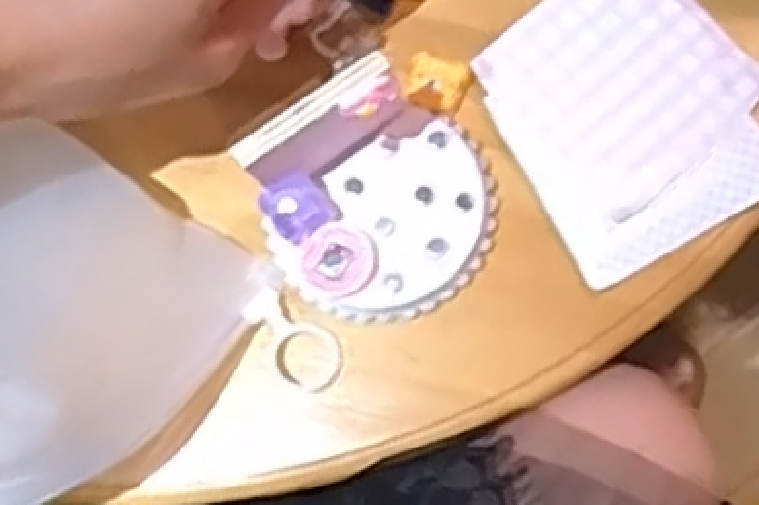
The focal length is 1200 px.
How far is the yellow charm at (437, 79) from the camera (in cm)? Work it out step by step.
Edges: (403, 73), (468, 92)
True size ≈ 2.4 cm
Size in the image = √((468 − 403)² + (92 − 73)²) = 68 px
Distance = focal length × true size ÷ size in the image = 1200 × 2.4 ÷ 68 = 42.4 cm
